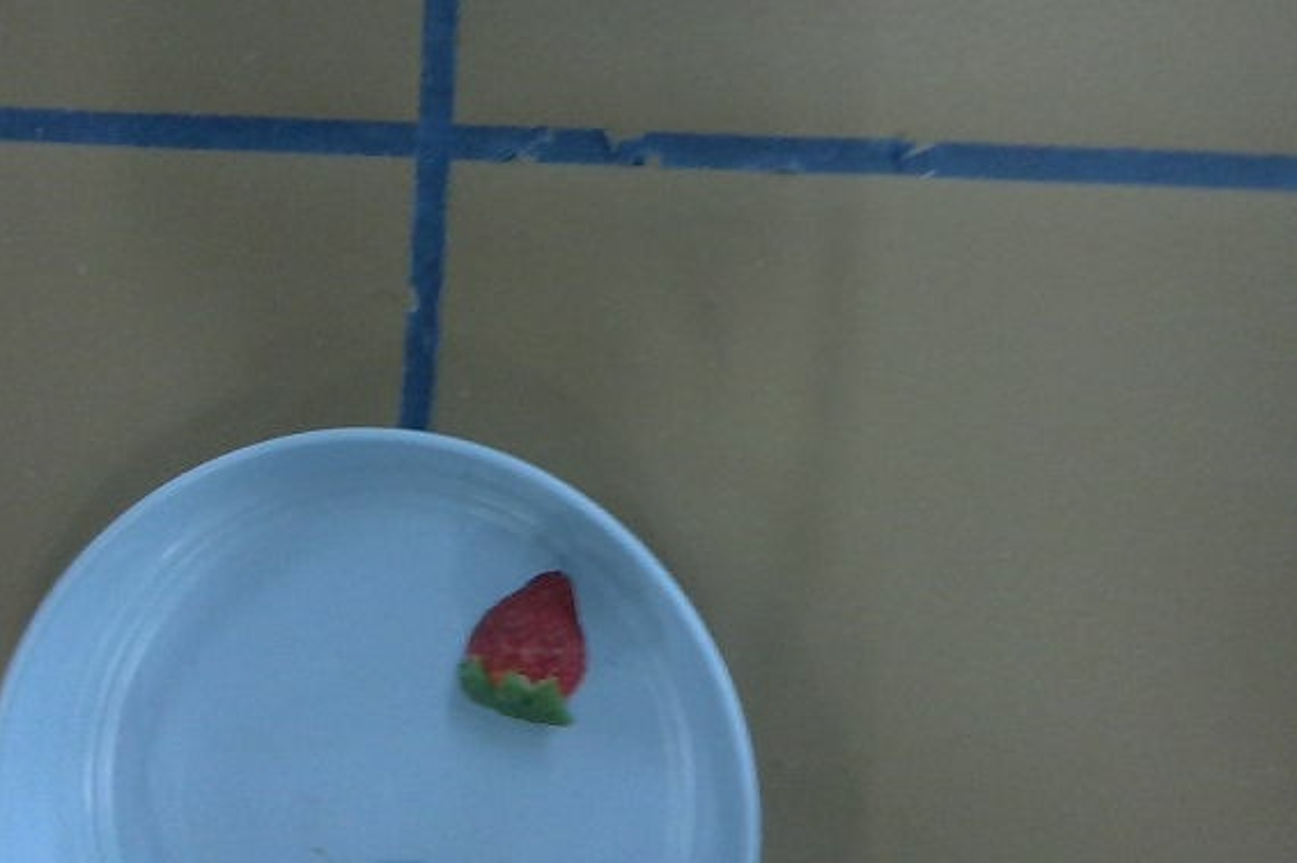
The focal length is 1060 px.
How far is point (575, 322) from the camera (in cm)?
29.4
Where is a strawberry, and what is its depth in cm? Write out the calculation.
Location: (524, 666)
Edge pixels: (508, 715), (549, 571)
Apparent size = sqrt((549 - 508)^2 + (715 - 571)^2) = 150 px
Actual size: about 3.8 cm
Distance = focal length * actual size / apparent size = 1060 * 3.8 / 150 = 26.9 cm
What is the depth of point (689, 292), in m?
0.293
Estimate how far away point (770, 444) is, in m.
0.291
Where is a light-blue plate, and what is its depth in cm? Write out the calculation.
Location: (233, 689)
Edge pixels: (21, 646), (712, 646)
Apparent size = 712 - 21 = 691 px
Actual size: about 17.9 cm
Distance = focal length * actual size / apparent size = 1060 * 17.9 / 691 = 27.5 cm
